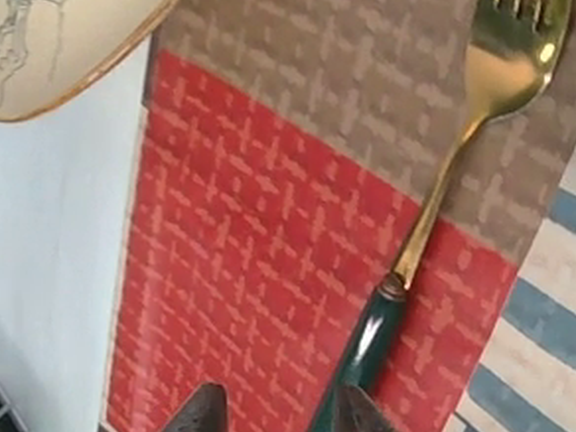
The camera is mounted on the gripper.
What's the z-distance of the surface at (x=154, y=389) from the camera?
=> ~326 millimetres
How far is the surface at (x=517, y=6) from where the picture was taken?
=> ~173 millimetres
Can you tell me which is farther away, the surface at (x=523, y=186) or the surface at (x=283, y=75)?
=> the surface at (x=283, y=75)
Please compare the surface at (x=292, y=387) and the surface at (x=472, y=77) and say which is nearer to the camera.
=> the surface at (x=472, y=77)
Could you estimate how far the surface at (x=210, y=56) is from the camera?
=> ~262 millimetres
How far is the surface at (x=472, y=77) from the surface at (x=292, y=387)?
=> ~121 millimetres
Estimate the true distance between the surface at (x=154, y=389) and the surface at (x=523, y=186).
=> ~201 millimetres
